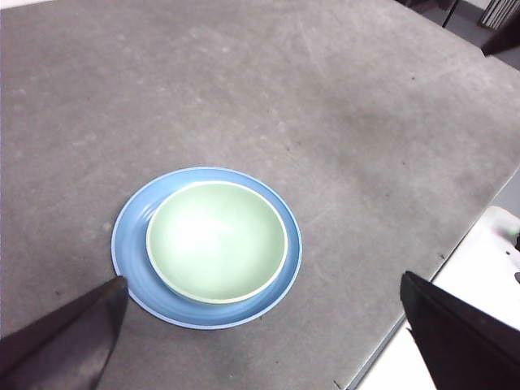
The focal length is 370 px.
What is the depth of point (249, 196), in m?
0.418
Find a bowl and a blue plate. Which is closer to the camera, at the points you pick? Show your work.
Bowl: pixel (217, 236), depth ≈ 41.8 cm
Blue plate: pixel (150, 292), depth ≈ 37.0 cm
Comparison: 37.0 < 41.8
Answer: blue plate
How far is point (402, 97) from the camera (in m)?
0.686
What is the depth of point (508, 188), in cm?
57.7
